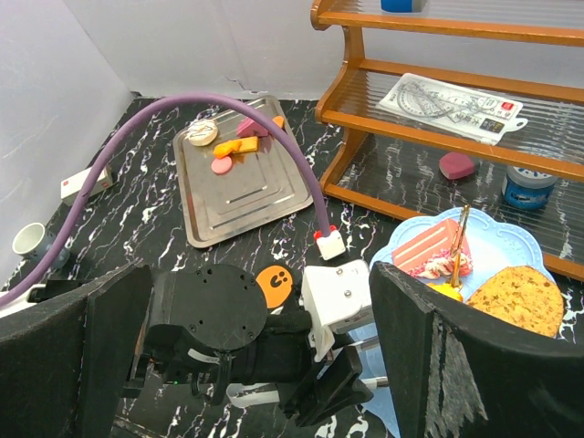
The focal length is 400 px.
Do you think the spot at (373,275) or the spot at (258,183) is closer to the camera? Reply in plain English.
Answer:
The spot at (373,275).
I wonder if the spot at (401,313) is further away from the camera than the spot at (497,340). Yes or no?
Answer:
yes
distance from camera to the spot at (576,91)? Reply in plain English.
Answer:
It's 51.3 centimeters away.
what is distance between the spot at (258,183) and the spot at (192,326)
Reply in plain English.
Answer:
56.7 centimeters
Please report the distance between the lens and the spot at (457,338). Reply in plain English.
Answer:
8.1 centimeters, roughly.
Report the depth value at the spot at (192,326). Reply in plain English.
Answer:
Estimated at 22.8 centimeters.
